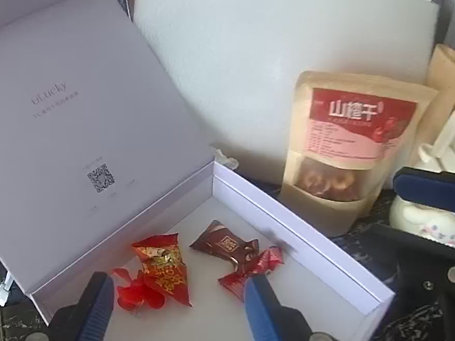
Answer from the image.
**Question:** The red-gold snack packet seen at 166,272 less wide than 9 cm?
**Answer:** yes

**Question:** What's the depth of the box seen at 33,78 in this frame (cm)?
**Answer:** 24.9 cm

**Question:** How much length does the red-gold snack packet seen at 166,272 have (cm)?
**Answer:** 5.8 cm

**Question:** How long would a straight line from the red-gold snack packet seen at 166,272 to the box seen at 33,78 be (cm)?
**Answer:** 21.0 cm

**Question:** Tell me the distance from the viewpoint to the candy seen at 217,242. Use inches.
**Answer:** 12.3 in

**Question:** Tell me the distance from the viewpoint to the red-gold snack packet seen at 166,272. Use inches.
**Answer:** 10.8 in

